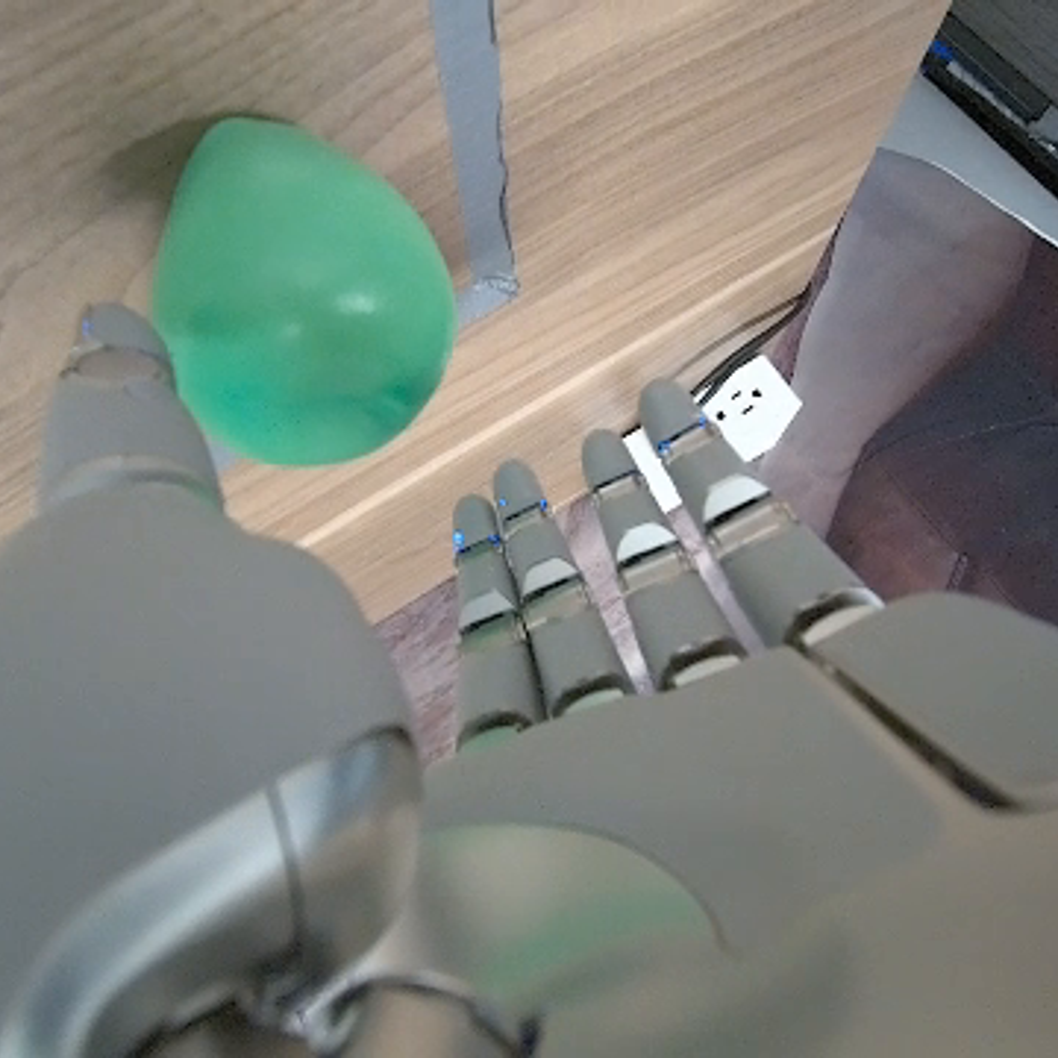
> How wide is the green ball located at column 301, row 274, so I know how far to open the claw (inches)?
2.6
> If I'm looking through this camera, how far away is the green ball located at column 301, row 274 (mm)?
133
